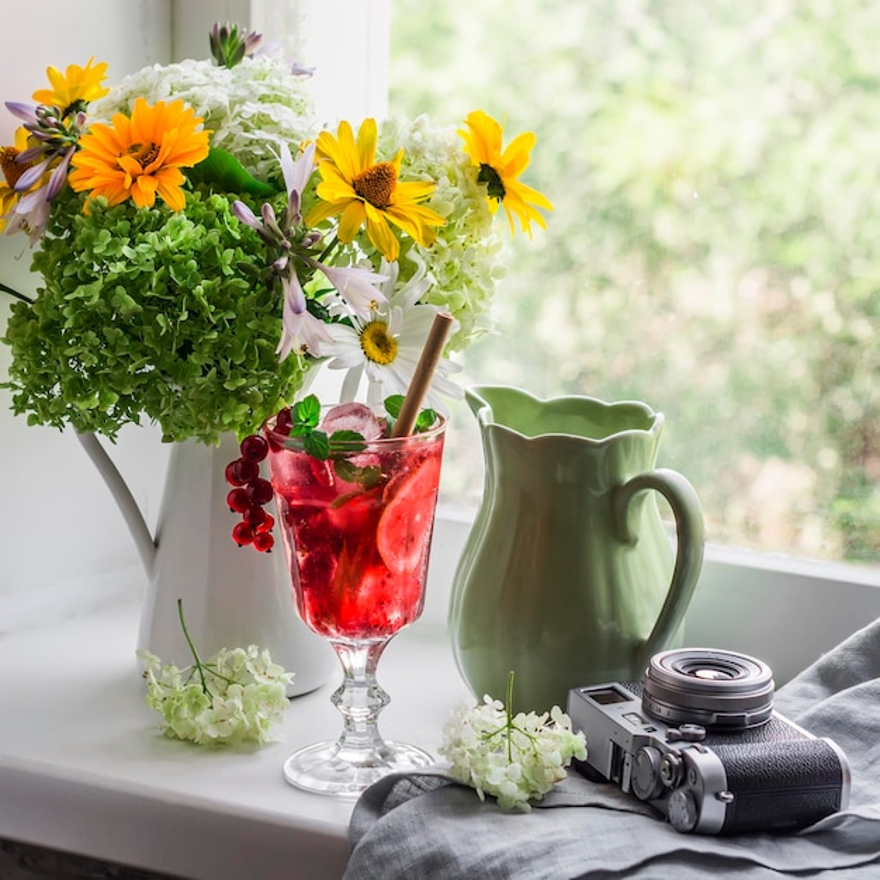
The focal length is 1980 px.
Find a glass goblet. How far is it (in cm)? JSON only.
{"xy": [356, 579], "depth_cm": 89.0}
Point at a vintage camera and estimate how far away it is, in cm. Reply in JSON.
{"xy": [709, 744], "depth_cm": 84.0}
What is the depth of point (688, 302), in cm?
112.9
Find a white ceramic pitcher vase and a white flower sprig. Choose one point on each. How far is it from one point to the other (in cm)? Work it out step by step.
White ceramic pitcher vase: at (211, 570), depth ≈ 99.0 cm
White flower sprig: at (218, 695), depth ≈ 94.7 cm
Difference in the image plane ≈ 5.8 cm
Depth difference = 99.0 - 94.7 = 4.3 cm
Straight-line distance = √(difference in the image plane² + depth difference²) = √(5.8² + 4.3²) = 7.2 cm
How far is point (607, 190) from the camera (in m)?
1.145
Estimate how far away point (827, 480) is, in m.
1.109
